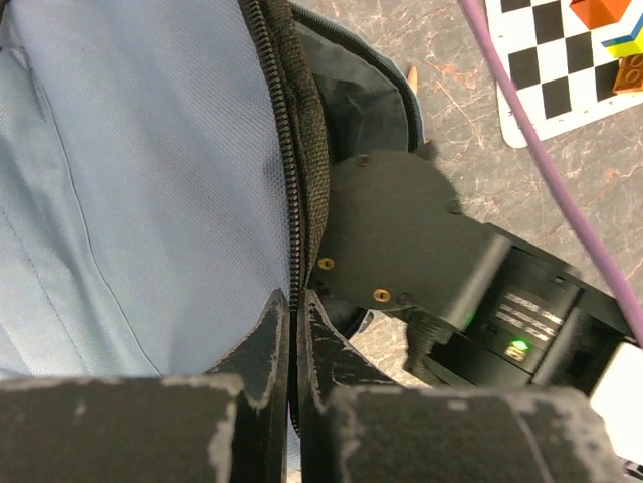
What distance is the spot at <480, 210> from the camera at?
around 0.460 m
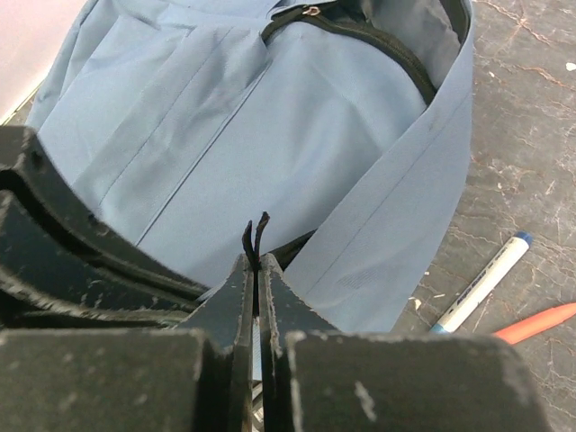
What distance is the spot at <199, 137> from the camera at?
around 0.296 m
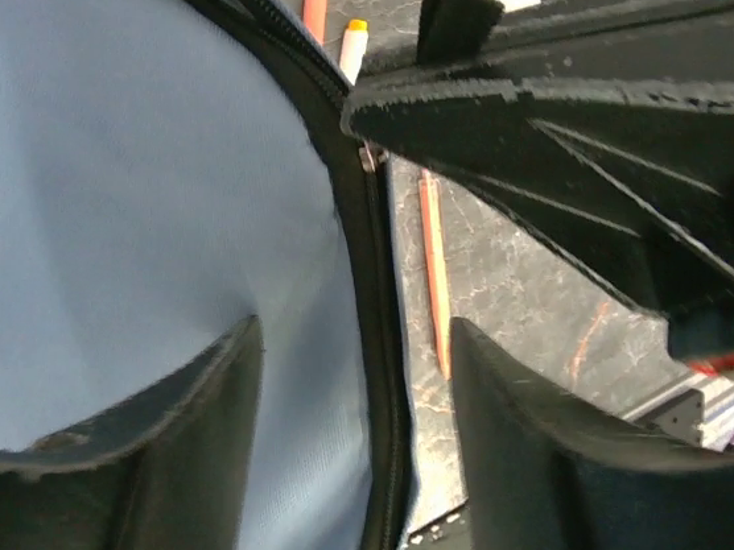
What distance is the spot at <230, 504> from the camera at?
around 0.115 m
